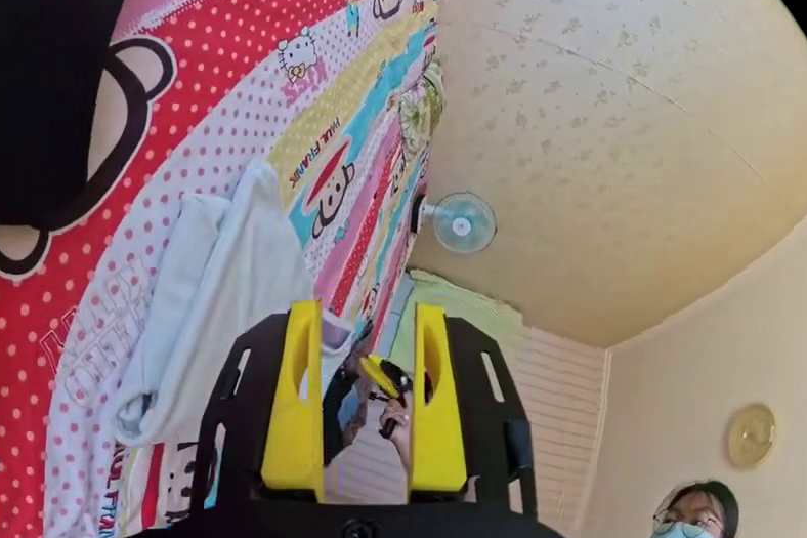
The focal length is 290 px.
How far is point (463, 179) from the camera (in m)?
1.47
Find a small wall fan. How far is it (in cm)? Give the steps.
Position in the image: (462, 222)
Endpoints: (441, 244), (467, 191)
Span in the image = sqrt((467 - 441)^2 + (244 - 191)^2) = 59 px
Real span: about 31.7 cm
Depth = focal length * real span / span in the image = 290 * 31.7 / 59 = 155.8 cm
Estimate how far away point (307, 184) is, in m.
0.45
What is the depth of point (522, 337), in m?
2.62
